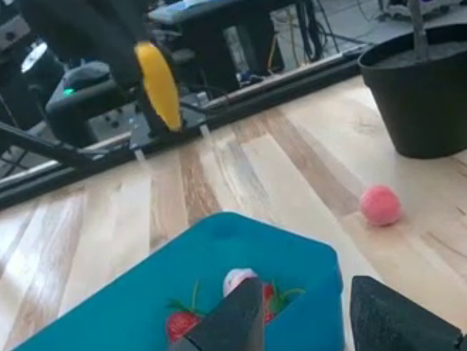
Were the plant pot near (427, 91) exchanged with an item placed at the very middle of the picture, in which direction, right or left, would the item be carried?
right
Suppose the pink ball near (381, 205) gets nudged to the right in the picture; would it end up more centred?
no
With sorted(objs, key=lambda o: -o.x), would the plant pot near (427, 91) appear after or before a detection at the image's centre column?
before
